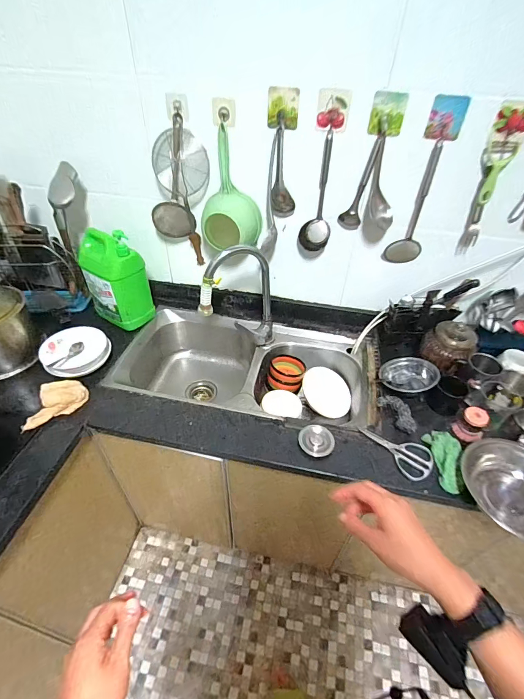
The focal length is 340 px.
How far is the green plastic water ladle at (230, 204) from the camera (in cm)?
94.1
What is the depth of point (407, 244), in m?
0.882
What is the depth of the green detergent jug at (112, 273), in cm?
109.3
